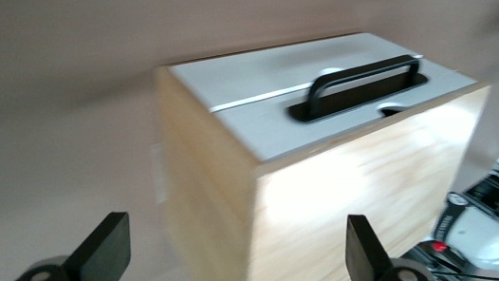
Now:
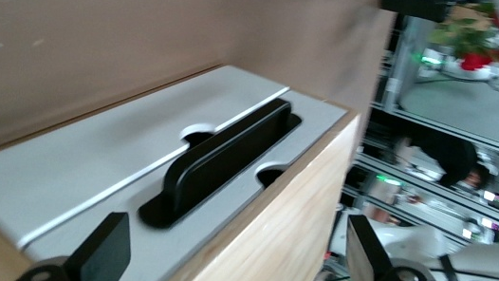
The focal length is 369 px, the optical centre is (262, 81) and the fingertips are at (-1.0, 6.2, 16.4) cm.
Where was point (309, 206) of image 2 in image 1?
[424, 154]
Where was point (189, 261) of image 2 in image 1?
[317, 144]
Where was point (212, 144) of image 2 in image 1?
[344, 73]
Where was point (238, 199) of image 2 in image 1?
[361, 120]
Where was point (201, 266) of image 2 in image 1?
[326, 148]
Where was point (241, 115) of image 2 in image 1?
[372, 62]
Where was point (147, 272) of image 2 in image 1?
[288, 143]
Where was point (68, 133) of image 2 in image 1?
[245, 57]
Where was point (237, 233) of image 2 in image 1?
[357, 137]
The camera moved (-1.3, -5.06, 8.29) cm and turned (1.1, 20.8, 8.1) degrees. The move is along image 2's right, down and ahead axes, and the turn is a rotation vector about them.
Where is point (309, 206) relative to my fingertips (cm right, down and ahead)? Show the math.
Match in image 1: (424, 154)
Lens distortion: small
With the camera's turn undone = (424, 154) rotated by (-1.1, -20.8, -8.1) degrees = (290, 142)
Parallax in y = 142 − 206 = -64 px
Pixels from centre = 142 − 81 = 61 px
Depth = (focal length × move down − pixels from centre × move ahead) / parallax = (369 × (-5.06) − 61 × 8.29) / (-64) = (-1867.14 − 505.69) / (-64) = -2372.83 / (-64) = 37.1 cm
Right of the camera = (x − centre x) × depth / focal length = (309 − 262) × 37.1 / 369 = 4.7 cm
Down from the camera = (y − centre y) × depth / focal length = (206 − 81) × 37.1 / 369 = 12.6 cm
Offset = (right, down, depth) − fingertips = (4.7, 12.6, 37.1) − (-1.0, 6.2, 16.4) = (5.7, 6.4, 20.7) cm
Would closing now pinch that exact spot? no
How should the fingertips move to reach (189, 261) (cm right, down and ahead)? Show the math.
Match in image 1: (317, 144)
Lens distortion: small
With the camera's turn undone = (317, 144) rotated by (-1.1, -20.8, -8.1) degrees = (191, 153)
Parallax in y = 153 − 261 = -108 px
Pixels from centre = 153 − 81 = 72 px
Depth = (focal length × move down − pixels from centre × move ahead) / parallax = (369 × (-5.06) − 72 × 8.29) / (-108) = (-1867.14 − 596.88) / (-108) = -2464.02 / (-108) = 22.8 cm
Right of the camera = (x − centre x) × depth / focal length = (189 − 262) × 22.8 / 369 = -4.5 cm
Down from the camera = (y − centre y) × depth / focal length = (261 − 81) × 22.8 / 369 = 11.1 cm
Offset = (right, down, depth) − fingertips = (-4.5, 11.1, 22.8) − (-1.0, 6.2, 16.4) = (-3.5, 4.9, 6.4) cm
Would closing now pinch that exact spot? no
